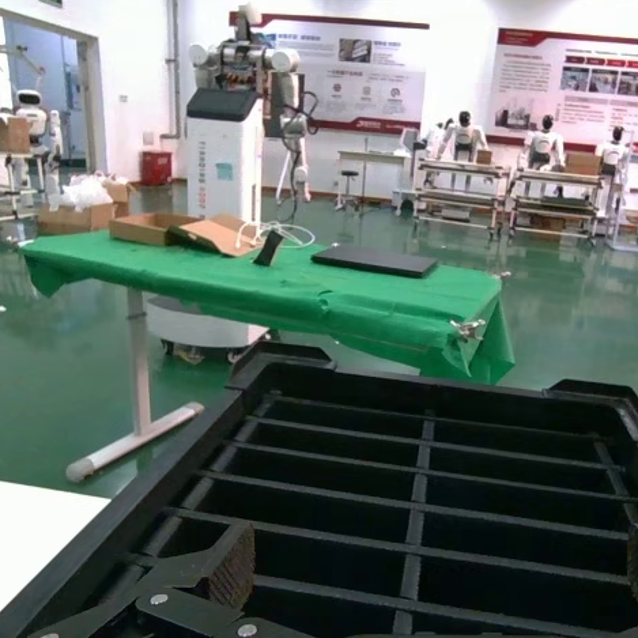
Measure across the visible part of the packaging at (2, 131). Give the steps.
Actual size ≈ 29.1 cm
Edge pixels: (2, 114), (2, 151)
Size in pixels = 151 - 114 = 37 px
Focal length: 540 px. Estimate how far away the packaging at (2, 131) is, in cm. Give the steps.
Distance from the camera = focal length * actual size / size in pixels = 540 * 29.1 / 37 = 424.7 cm
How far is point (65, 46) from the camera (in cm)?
743.7
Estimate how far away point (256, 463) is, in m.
0.384
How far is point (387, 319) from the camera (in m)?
1.090
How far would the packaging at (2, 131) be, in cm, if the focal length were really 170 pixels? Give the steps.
Distance from the camera = focal length * actual size / size in pixels = 170 * 29.1 / 37 = 133.7 cm
